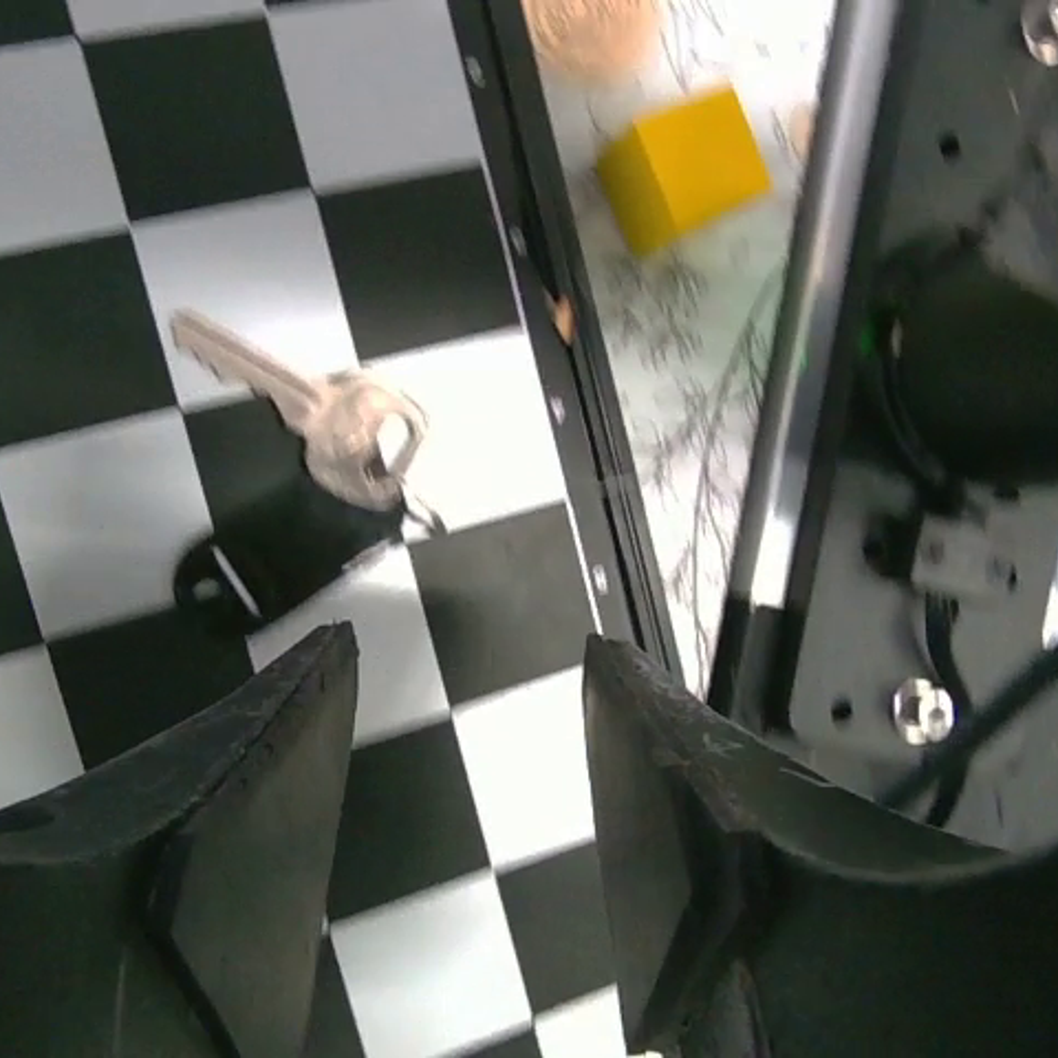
Prompt: How wide is the small yellow block @ (684, 170), for grasping purposes? In millimeters, please. Leave out the unit.
Response: 32

Prompt: How far off is the small yellow block @ (684, 170) from whoever took this picture? In millimeters, please. Leave out the unit.
Response: 200

